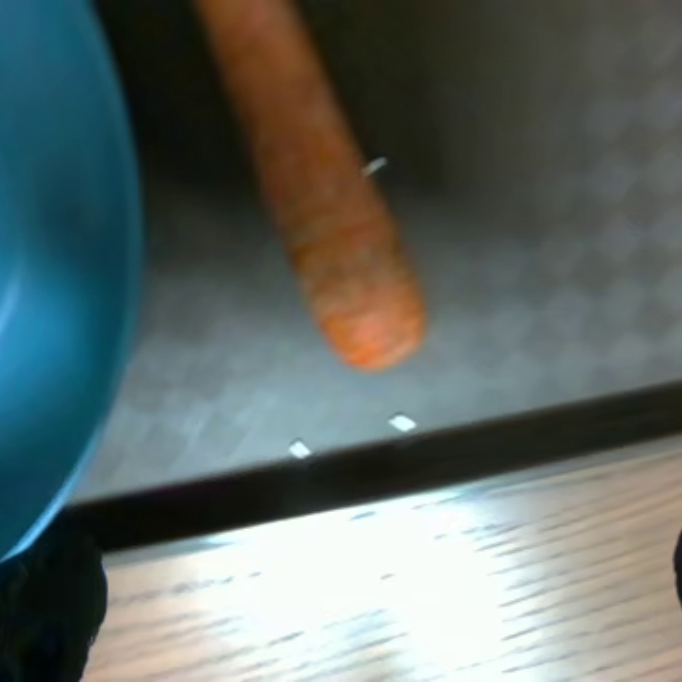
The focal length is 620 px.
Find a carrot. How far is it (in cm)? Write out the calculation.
Position in the image: (328, 207)
Endpoints: (263, 196), (361, 155)
Apparent size = √((361 - 263)² + (196 - 155)²) = 106 px
Physical size ≈ 2.6 cm
Depth = focal length · physical size / apparent size = 620 · 2.6 / 106 = 15.2 cm
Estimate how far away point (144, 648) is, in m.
0.190
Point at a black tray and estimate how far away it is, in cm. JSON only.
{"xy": [669, 177], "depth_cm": 17.7}
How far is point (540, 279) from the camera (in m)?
0.179
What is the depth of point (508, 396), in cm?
18.5
